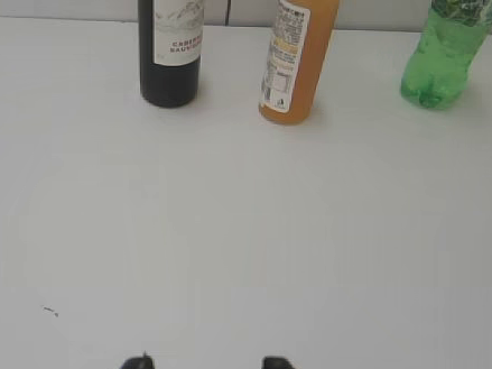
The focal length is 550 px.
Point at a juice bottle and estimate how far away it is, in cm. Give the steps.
Position in the image: (296, 62)
Endpoints: (267, 53), (322, 64)
Size in the image = √((322 - 267)² + (64 - 53)²) = 56 px
Actual size ≈ 4.9 cm
Distance = focal length × actual size / size in the image = 550 × 4.9 / 56 = 48.1 cm
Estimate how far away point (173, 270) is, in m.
0.408
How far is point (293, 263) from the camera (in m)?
0.421
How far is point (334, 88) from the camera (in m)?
0.581
